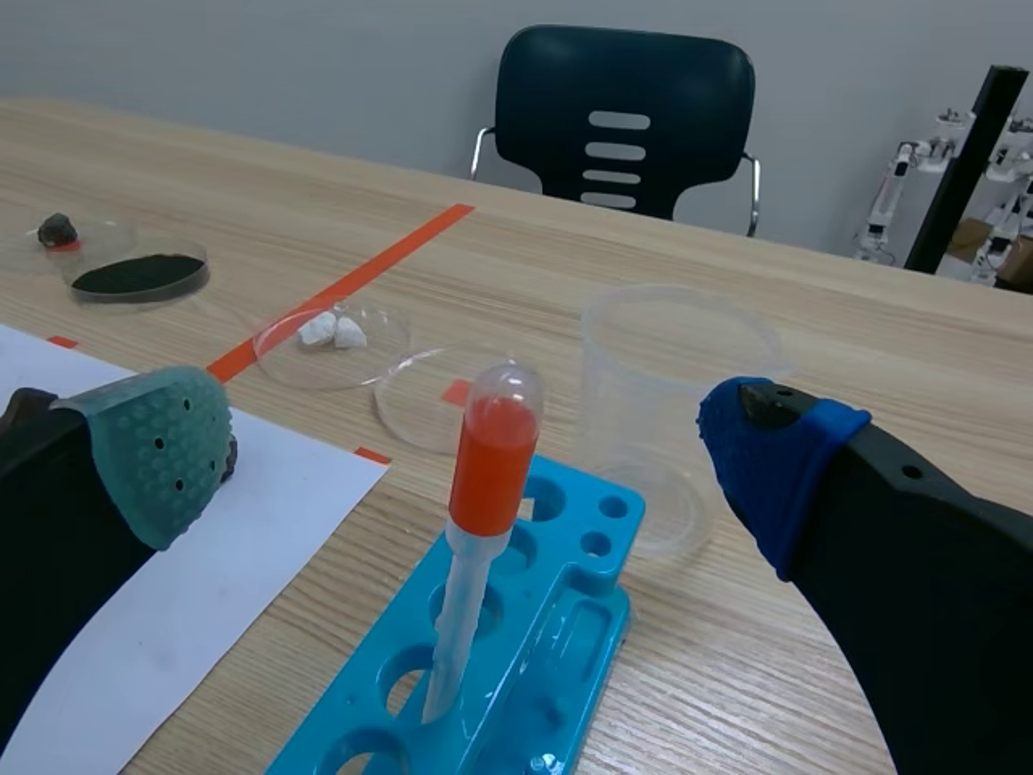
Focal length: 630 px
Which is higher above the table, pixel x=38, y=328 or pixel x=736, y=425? pixel x=736, y=425
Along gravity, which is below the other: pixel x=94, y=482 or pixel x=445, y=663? pixel x=445, y=663
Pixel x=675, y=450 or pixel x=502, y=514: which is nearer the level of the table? pixel x=675, y=450
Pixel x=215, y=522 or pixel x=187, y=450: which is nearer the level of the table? pixel x=215, y=522
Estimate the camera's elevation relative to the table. roughly 8.4 inches
